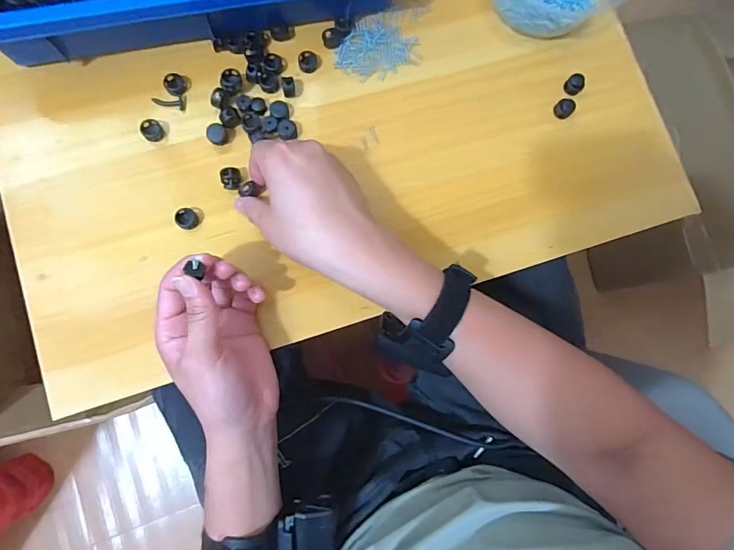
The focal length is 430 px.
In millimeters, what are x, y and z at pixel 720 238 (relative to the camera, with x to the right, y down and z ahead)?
(526, -55, 655)

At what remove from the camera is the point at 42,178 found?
35.4 centimetres

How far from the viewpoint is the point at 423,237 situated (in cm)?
38.7

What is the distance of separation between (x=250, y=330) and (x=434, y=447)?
0.679ft

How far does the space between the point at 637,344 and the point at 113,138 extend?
0.914 m

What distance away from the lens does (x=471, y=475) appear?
1.257 feet

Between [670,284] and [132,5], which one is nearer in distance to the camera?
[132,5]

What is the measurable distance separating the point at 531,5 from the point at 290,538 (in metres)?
0.501

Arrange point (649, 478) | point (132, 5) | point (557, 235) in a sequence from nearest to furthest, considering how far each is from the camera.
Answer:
point (649, 478) → point (132, 5) → point (557, 235)

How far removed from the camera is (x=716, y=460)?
268 mm

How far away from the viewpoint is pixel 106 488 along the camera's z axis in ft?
2.544

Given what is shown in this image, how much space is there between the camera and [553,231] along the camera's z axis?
40.4 cm

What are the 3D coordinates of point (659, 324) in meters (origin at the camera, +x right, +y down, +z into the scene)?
(0.528, 0.090, 0.793)

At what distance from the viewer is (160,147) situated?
0.377 meters

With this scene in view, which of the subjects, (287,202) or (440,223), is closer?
(287,202)

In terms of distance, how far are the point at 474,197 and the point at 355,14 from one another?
0.204 metres

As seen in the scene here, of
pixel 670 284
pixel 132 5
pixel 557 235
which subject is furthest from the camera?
pixel 670 284

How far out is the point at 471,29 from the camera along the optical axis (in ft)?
1.404

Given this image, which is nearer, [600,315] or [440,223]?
[440,223]

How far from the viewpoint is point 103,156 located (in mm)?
368

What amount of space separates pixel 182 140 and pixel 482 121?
10.92 inches

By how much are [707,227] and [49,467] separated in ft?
3.843

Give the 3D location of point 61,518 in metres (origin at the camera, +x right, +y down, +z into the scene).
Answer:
(-0.552, 0.438, 0.762)
